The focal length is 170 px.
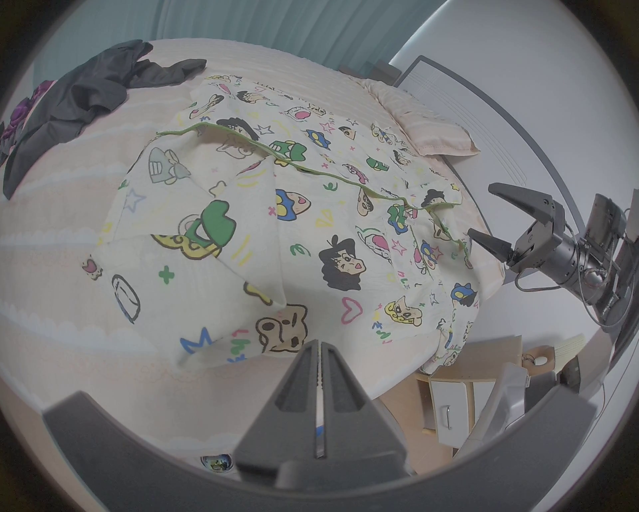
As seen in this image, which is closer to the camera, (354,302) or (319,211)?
(354,302)

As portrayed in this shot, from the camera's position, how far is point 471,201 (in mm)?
620

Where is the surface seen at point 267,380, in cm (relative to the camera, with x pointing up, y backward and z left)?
(-8.6, -10.1, 3.6)

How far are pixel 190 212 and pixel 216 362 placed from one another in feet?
0.37

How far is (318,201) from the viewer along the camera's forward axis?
178 millimetres

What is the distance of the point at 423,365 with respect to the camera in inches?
8.09

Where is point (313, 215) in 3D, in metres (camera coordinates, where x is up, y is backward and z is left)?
(0.041, -0.170, 0.005)

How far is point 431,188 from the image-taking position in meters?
0.29

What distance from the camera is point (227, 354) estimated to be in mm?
91

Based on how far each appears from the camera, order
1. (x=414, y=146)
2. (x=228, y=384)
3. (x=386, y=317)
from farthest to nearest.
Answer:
1. (x=414, y=146)
2. (x=386, y=317)
3. (x=228, y=384)

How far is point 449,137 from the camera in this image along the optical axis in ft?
1.77

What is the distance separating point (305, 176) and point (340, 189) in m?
0.05

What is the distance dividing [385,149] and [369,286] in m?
0.34

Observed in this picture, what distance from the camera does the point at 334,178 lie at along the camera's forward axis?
0.659ft

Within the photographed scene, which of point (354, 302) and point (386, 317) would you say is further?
point (386, 317)

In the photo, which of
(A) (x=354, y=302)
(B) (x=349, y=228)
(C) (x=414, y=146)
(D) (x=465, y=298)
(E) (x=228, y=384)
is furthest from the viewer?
(C) (x=414, y=146)

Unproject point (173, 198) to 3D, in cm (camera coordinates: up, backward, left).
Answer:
(4.8, -11.3, 12.2)

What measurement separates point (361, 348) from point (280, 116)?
307mm

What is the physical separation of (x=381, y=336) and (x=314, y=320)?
7.0 centimetres

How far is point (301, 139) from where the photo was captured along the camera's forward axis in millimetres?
202

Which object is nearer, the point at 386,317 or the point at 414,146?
the point at 386,317

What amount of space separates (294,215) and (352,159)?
0.568ft

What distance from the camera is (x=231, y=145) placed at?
15.7cm
